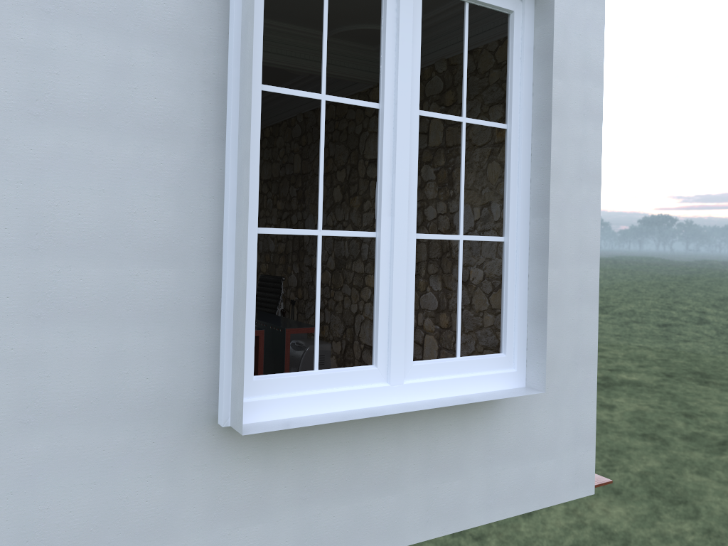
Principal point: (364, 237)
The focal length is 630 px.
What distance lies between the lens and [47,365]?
2.11 meters

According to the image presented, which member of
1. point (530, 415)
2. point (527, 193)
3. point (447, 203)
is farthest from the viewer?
point (447, 203)

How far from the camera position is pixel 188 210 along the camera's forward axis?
2.36 m

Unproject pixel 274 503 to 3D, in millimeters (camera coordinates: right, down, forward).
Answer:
(-361, 1075, 2544)

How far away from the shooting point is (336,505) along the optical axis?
2693mm

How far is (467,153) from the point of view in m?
4.54

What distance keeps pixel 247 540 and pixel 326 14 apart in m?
2.12

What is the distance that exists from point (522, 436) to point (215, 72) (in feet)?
7.63

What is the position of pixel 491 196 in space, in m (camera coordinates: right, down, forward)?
(0.87, -0.28, 4.31)

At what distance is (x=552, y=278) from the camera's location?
3.37 m

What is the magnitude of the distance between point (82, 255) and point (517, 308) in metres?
1.95

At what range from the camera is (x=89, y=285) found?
2.18 meters

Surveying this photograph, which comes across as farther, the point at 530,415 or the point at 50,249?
the point at 530,415

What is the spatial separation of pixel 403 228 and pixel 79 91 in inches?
53.0

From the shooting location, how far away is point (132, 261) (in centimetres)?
225

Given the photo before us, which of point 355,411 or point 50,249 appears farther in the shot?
point 355,411

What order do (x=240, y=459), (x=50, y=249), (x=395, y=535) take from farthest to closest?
(x=395, y=535)
(x=240, y=459)
(x=50, y=249)

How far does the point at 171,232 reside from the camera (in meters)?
2.33

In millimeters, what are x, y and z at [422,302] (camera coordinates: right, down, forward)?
(460, 508, 4941)

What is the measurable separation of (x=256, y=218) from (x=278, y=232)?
12cm

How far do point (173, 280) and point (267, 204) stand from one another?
542cm

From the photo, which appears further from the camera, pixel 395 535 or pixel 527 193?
pixel 527 193

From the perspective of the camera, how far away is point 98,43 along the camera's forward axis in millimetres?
2194
